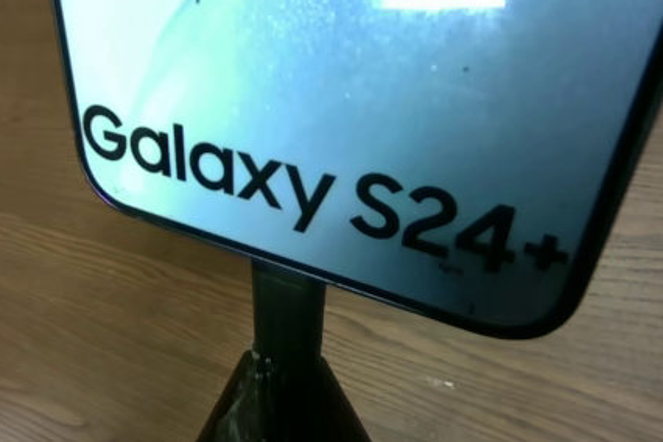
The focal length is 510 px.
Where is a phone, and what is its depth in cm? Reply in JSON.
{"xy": [366, 84], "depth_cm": 5.8}
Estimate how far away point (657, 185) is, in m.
0.33
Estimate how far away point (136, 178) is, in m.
0.08
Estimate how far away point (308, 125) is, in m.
0.06
